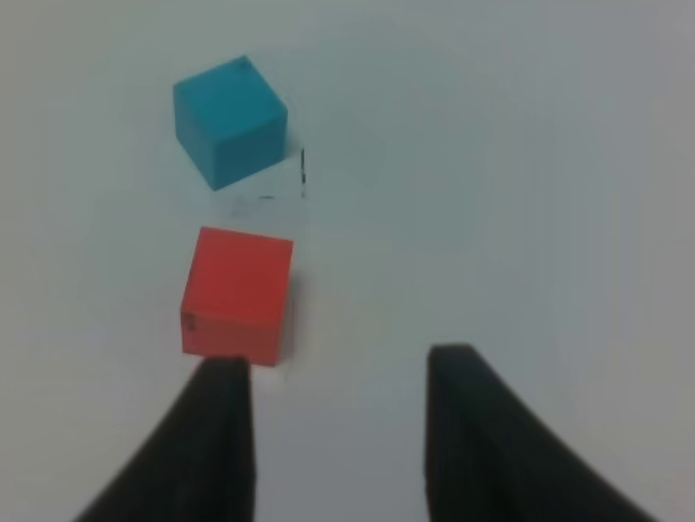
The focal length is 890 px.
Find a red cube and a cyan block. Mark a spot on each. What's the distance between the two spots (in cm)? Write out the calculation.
Red cube: at (237, 283), depth ~ 36.4 cm
Cyan block: at (231, 118), depth ~ 41.6 cm
Offset across the image ~ 7.0 cm
Depth offset = 41.6 - 36.4 = 5.2 cm
Total distance = sqrt(offset across the image**2 + depth offset**2) = sqrt(7.0**2 + 5.2**2) = 8.7 cm
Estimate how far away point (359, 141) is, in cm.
47.2
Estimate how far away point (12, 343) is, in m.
0.387
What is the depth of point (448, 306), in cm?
41.5
